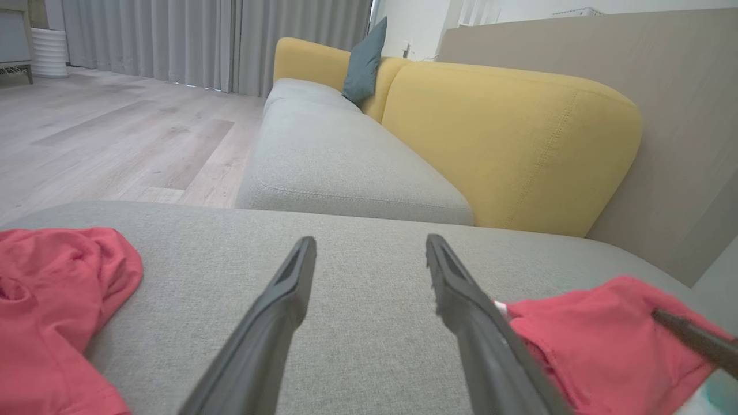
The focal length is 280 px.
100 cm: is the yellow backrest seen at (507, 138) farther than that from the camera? No.
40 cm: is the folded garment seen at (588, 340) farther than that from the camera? No.
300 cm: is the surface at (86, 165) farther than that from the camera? No.
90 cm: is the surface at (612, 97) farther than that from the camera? No.
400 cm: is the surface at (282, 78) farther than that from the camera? No.
